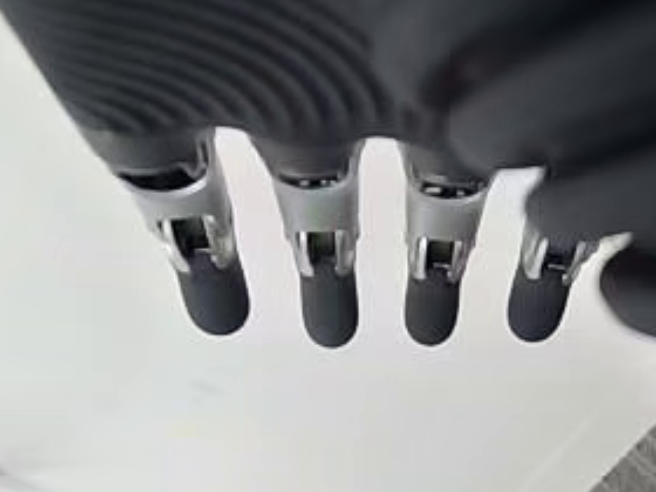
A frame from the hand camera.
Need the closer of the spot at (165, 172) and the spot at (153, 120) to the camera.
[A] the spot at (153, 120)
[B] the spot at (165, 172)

A

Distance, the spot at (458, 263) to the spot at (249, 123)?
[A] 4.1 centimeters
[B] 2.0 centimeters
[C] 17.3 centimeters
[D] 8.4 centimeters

D

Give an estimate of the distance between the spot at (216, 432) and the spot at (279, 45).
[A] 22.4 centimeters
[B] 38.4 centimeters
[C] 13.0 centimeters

B

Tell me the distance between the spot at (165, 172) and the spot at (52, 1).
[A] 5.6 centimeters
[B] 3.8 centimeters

B

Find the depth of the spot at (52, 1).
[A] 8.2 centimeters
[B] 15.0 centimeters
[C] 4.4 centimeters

A

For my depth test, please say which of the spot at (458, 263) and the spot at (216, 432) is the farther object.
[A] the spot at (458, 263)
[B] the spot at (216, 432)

B

